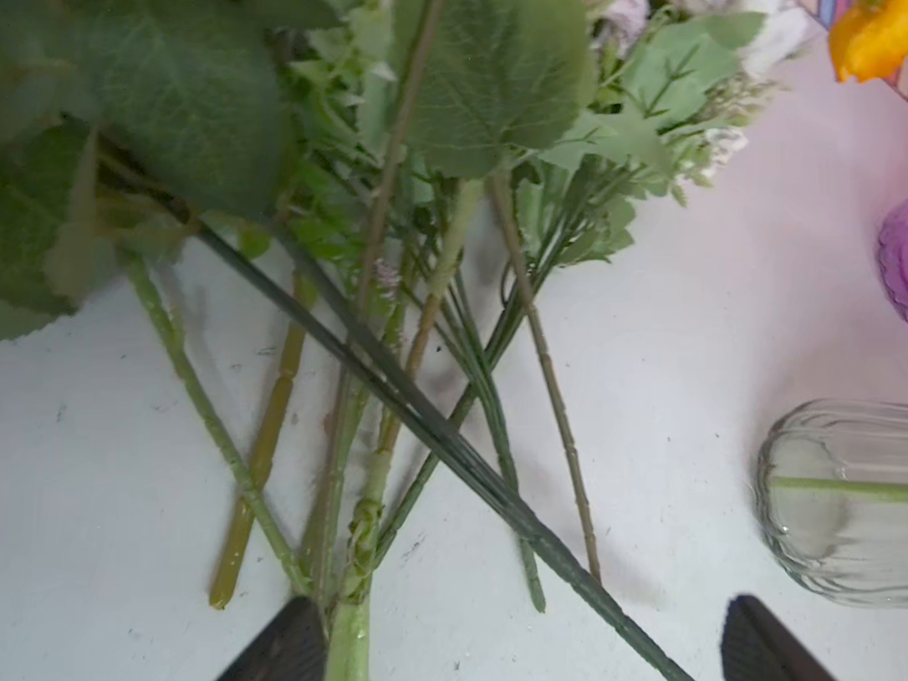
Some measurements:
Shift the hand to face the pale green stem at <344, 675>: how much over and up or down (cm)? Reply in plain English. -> Translate 5.9 cm left and 10.0 cm down.
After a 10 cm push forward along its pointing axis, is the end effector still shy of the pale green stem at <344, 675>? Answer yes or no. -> No
